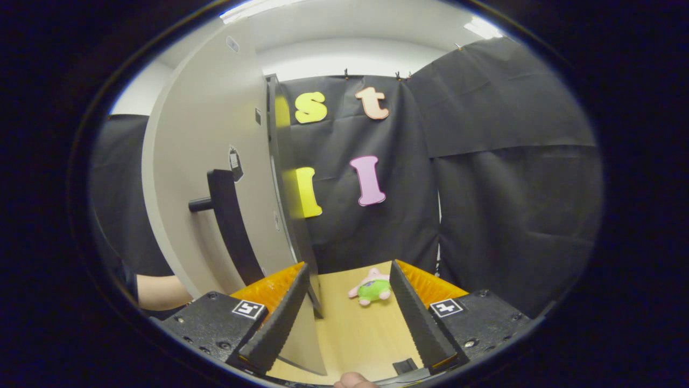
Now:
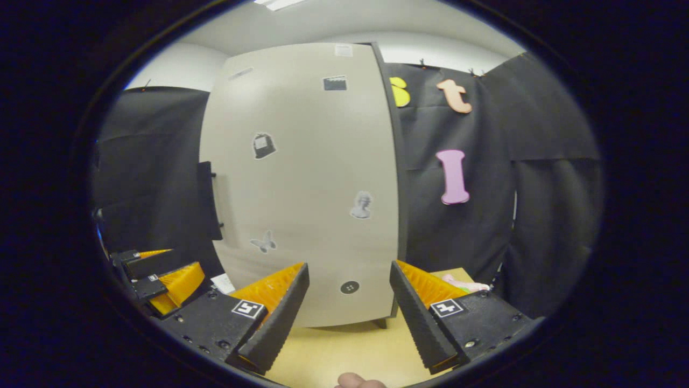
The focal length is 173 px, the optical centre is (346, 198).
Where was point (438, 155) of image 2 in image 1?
[351, 163]
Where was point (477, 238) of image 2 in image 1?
[402, 232]
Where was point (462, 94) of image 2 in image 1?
[380, 100]
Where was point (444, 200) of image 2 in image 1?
[361, 203]
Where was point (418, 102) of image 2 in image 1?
[336, 114]
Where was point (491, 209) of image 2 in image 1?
[413, 205]
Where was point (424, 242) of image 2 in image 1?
[350, 241]
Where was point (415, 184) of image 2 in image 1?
[333, 191]
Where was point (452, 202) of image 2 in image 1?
[369, 204]
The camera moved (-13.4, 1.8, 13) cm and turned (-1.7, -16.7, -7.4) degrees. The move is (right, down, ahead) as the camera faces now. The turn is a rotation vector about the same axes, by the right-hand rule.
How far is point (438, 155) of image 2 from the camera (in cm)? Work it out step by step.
Same point in image 1: (351, 163)
Lens distortion: too large to triangulate
Estimated depth ≈ 78.5 cm
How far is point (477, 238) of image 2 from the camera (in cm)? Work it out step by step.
Same point in image 1: (402, 232)
Lens distortion: too large to triangulate
Estimated depth ≈ 70.6 cm
